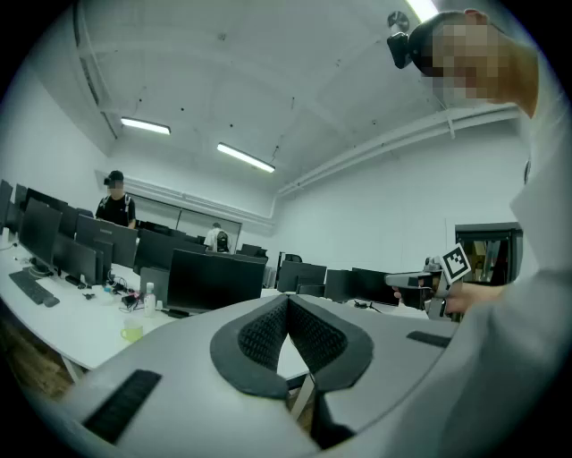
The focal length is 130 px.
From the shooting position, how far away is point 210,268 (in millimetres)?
666

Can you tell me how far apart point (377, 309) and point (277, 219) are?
11.617 ft

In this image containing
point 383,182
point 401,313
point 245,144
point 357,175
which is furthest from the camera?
point 245,144

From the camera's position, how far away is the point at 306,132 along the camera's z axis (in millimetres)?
2229

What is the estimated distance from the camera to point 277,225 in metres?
4.23

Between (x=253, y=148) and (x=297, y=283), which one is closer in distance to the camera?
(x=297, y=283)

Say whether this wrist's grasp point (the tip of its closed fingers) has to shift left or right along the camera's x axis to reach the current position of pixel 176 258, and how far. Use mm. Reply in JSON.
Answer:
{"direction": "left", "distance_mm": 581}

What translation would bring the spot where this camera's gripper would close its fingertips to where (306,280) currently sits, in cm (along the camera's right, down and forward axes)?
(19.3, 50.0, 127.3)

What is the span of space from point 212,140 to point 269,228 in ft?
9.72

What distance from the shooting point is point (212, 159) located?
3.25 m

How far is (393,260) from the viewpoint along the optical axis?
4.650ft

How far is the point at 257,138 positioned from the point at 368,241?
2878 millimetres

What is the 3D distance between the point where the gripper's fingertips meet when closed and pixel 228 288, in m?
0.75

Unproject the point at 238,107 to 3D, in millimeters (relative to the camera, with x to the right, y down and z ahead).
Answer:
(-870, -2147, 1832)

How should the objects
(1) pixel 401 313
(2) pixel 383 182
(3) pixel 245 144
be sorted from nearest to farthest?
(1) pixel 401 313 → (2) pixel 383 182 → (3) pixel 245 144

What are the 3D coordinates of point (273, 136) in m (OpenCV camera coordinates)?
(-0.274, -1.893, 2.435)

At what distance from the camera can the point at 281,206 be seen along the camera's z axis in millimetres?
4302

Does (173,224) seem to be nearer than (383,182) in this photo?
No

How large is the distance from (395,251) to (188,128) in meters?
4.44

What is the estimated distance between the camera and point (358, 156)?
1.84m

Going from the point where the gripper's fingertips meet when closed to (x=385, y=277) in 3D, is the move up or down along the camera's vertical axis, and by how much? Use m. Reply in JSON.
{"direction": "down", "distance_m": 0.063}

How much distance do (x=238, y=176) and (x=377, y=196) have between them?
11.492ft

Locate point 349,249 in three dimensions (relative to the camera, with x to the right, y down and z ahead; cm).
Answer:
(99.3, 32.2, 201.5)

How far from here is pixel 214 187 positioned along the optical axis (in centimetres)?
330.6

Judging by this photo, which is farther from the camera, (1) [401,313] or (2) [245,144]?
(2) [245,144]

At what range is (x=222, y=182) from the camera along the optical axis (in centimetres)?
341.0

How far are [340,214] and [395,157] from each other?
1322 mm
